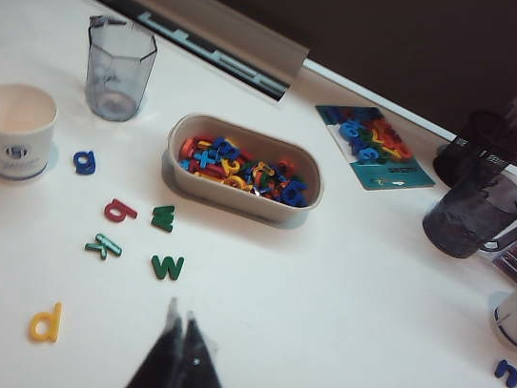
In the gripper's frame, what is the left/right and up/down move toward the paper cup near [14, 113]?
0.21m left, then 0.12m down
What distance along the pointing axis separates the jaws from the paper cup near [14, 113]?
0.34m
